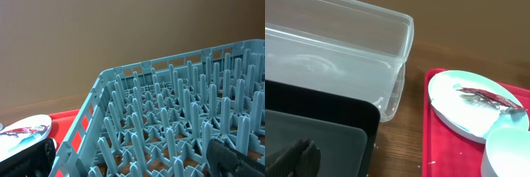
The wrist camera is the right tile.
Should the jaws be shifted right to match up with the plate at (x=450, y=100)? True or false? true
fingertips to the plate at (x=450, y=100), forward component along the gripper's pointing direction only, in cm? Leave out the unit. 26.5
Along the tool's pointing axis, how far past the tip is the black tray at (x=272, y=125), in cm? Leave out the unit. 14.4
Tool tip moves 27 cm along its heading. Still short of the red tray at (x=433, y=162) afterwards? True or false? false
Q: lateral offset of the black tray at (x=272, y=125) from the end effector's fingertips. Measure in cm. left: 18.7
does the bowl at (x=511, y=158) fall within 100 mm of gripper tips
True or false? false
